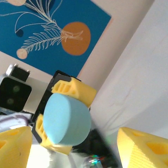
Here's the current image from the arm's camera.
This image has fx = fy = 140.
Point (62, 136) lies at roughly 11.2 cm from the camera.
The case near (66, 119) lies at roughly 11.3 cm from the camera.
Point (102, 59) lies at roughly 77.3 cm from the camera.
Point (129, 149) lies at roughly 7.7 cm from the camera.
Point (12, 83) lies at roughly 17.3 cm from the camera.
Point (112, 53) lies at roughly 78.1 cm from the camera.
